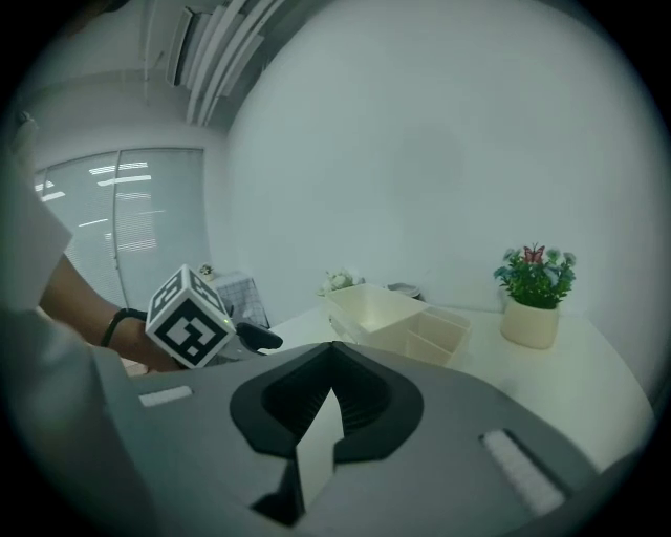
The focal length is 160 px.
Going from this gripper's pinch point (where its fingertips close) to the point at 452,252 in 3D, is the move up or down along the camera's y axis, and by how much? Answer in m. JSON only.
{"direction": "up", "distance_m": 0.091}

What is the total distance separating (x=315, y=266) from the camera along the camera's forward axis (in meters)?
0.74

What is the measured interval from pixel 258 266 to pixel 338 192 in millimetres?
979

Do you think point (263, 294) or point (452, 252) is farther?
point (263, 294)

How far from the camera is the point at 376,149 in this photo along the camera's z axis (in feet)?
1.42

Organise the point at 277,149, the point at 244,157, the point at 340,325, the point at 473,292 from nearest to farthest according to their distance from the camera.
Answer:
the point at 340,325, the point at 473,292, the point at 277,149, the point at 244,157

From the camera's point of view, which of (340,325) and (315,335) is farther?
(315,335)

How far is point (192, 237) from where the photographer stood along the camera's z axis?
1.45 metres

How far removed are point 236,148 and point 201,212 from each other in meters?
0.84

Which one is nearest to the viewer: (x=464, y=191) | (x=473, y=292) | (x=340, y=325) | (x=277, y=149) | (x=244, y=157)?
(x=340, y=325)

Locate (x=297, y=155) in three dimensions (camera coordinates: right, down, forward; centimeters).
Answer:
(-19.0, -54.8, 68.0)

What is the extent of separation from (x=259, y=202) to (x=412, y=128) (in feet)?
3.36

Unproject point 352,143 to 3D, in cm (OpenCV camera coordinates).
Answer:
(6.1, -44.0, 48.0)

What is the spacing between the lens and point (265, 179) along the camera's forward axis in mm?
919

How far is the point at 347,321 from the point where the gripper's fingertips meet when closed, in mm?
139

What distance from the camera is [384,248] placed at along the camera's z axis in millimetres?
497

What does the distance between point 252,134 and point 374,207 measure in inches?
51.08

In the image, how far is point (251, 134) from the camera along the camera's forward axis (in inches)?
39.45

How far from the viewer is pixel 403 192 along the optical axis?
417 mm

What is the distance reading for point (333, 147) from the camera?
53.5cm

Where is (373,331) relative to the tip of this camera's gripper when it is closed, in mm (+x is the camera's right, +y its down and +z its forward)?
(53, 26, 74)

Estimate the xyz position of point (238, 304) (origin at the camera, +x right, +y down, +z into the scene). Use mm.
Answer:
(-916, 358, 1342)

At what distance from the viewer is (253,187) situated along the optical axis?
106.5 centimetres

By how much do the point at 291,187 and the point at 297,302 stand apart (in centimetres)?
64.9

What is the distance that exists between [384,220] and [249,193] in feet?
3.86

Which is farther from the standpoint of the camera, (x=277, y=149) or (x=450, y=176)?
(x=277, y=149)

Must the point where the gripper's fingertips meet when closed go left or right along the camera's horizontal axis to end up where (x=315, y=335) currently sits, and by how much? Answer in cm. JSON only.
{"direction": "left", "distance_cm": 4.3}
